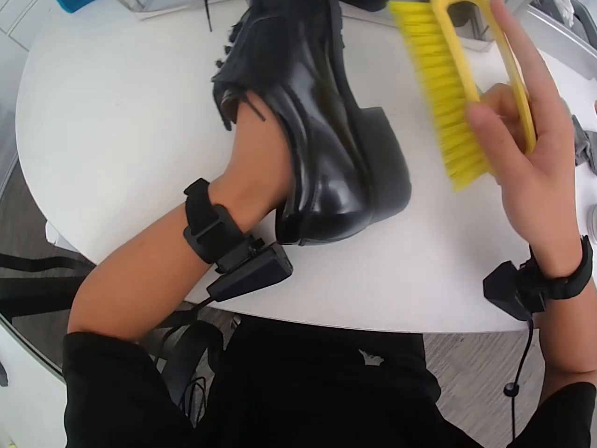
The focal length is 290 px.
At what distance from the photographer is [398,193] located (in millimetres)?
199

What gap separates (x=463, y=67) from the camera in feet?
0.464

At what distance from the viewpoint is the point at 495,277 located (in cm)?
18.7

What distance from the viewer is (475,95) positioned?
146 mm

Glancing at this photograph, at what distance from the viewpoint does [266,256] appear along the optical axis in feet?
0.715

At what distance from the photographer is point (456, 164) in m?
0.171

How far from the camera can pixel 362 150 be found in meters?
0.188

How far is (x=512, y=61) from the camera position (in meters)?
0.117
